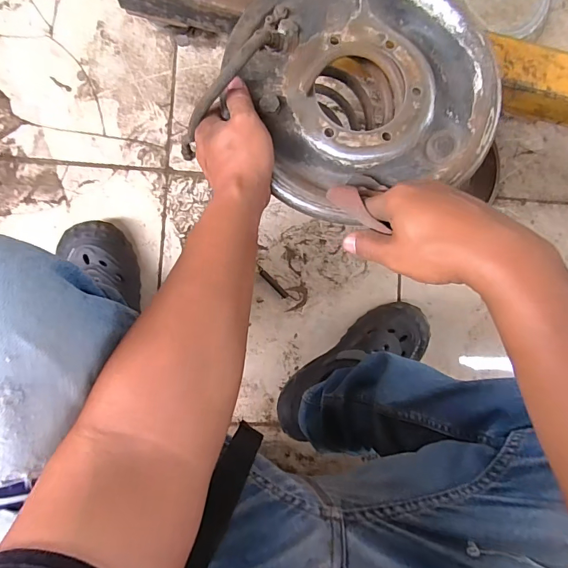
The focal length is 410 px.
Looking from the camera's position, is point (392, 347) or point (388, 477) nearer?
point (388, 477)

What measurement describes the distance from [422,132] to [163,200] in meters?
0.433

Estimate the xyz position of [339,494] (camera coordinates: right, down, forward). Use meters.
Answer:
(0.052, 0.193, 0.395)

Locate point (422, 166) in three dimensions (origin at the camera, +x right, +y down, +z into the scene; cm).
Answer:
(13.7, -11.7, 39.5)

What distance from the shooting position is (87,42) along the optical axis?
0.637 meters

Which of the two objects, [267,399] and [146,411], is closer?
[146,411]

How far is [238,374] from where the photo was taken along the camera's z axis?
0.942 ft

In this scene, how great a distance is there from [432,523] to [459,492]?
0.036 m

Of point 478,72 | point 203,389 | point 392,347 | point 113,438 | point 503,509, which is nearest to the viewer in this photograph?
point 113,438

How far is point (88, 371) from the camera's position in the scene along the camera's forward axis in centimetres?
24.5

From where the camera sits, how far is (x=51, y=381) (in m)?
0.227

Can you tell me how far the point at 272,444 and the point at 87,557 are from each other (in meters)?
0.527

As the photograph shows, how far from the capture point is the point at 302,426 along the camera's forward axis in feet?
1.932

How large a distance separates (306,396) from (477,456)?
25.2 centimetres

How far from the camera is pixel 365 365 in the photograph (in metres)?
0.552

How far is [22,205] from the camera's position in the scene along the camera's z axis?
2.114 ft

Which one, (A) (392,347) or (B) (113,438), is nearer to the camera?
(B) (113,438)

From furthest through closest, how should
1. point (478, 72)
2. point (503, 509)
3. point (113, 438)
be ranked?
point (478, 72) → point (503, 509) → point (113, 438)

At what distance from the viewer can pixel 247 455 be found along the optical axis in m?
0.347

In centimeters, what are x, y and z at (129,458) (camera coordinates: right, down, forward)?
(-7.8, 8.8, 21.8)

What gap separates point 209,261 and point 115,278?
36.9 cm

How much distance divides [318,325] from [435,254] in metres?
0.448

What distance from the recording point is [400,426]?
490 millimetres
